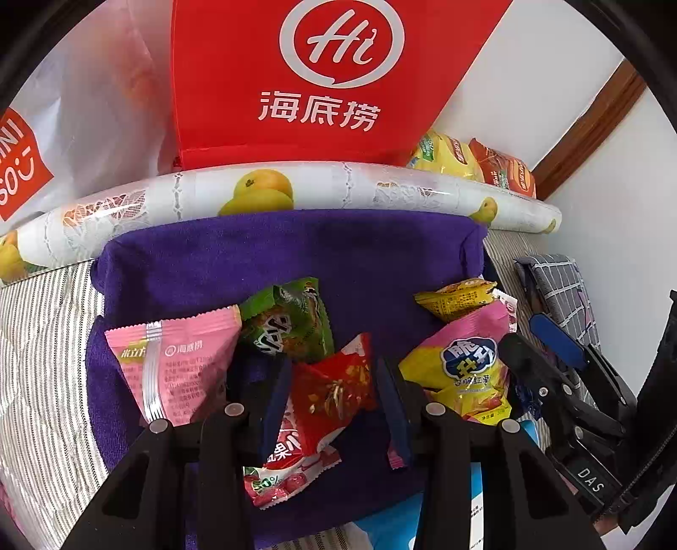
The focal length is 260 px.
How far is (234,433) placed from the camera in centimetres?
6.3

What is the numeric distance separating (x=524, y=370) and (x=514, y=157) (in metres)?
0.467

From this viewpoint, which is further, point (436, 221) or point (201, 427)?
point (436, 221)

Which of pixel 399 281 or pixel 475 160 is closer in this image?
pixel 399 281

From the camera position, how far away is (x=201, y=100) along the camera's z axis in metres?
0.128

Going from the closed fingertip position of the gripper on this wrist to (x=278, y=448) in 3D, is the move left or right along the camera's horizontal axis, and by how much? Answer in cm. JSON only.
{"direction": "left", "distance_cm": 3.1}

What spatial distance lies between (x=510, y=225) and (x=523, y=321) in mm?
139

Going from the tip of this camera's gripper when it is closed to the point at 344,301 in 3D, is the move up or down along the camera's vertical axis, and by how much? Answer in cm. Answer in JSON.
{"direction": "up", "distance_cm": 2.9}

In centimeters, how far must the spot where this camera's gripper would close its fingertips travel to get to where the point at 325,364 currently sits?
1.8

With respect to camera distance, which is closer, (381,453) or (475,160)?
(381,453)

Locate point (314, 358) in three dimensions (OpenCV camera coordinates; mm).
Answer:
(-11, 39, 153)

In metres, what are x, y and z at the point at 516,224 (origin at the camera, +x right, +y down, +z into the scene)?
(0.270, -0.102, 0.305)

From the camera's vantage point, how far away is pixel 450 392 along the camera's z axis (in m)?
0.139

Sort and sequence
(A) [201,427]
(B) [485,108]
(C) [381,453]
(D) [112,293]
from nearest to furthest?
(A) [201,427] → (D) [112,293] → (C) [381,453] → (B) [485,108]

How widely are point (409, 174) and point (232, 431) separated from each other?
0.225 metres

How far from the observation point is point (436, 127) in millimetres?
320

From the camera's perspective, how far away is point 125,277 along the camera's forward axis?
0.429 ft

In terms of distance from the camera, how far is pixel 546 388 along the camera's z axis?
0.090 metres

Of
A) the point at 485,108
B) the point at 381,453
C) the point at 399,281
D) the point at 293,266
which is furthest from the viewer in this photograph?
the point at 485,108

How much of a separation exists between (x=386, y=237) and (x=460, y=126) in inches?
11.47

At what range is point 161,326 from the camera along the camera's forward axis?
0.343 ft

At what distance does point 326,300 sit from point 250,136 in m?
0.147

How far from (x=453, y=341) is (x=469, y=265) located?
0.115m

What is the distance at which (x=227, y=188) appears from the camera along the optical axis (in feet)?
0.499

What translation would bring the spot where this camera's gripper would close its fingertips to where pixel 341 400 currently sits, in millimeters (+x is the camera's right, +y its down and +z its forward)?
(5, 23, 4)

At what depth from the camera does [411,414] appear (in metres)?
0.077

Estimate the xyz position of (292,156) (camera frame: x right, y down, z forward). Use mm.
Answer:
(-36, -120, 203)
